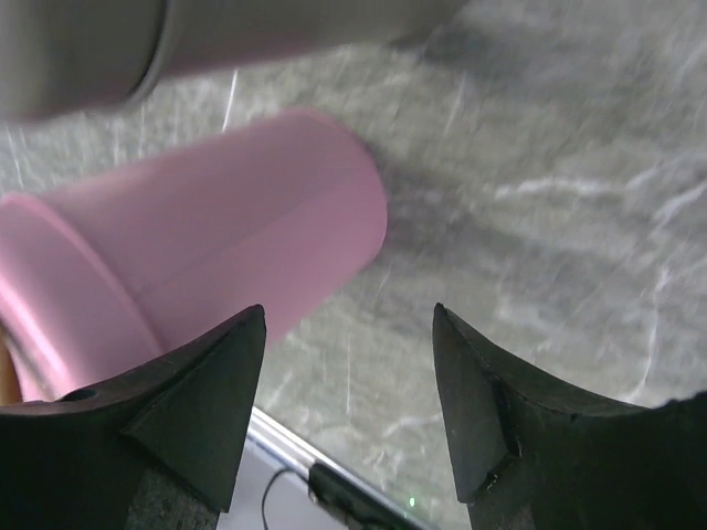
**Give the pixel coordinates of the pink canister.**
x=221, y=221

